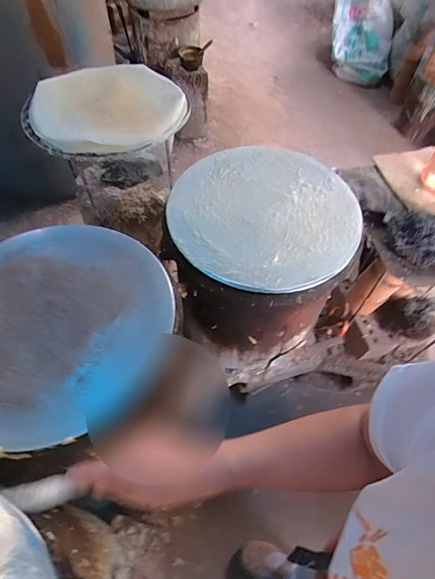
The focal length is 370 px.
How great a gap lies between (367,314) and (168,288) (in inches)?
29.55

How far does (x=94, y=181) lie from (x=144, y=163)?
0.512 feet

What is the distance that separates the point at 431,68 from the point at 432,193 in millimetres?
1613

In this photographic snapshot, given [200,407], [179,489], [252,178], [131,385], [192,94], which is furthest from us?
[192,94]

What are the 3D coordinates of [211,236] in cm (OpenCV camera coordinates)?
(-1.1, -9.9, 69.7)

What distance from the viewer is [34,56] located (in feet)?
4.840

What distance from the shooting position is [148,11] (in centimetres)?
209.8

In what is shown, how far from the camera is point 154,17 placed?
2.141 m

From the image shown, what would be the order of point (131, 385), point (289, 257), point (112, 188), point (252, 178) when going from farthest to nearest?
point (112, 188) > point (252, 178) > point (289, 257) > point (131, 385)

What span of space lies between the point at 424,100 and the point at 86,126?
1.896 metres

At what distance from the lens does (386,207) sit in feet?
2.927

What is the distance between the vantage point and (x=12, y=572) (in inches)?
15.64

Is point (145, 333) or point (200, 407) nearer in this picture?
point (145, 333)

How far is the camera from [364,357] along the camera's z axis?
115.8 centimetres

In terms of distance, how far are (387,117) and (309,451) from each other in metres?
2.433

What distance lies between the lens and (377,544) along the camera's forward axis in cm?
26.8

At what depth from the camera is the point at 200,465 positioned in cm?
39.8

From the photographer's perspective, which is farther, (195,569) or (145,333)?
(195,569)

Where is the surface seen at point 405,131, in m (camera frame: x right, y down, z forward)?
(1.121, -0.943, 2.229)

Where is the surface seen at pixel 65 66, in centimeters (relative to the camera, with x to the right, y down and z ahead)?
(-62.6, -91.8, 153.7)

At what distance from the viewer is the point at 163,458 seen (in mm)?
403

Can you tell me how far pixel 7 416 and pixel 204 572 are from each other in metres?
0.932

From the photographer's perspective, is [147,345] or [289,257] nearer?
[147,345]
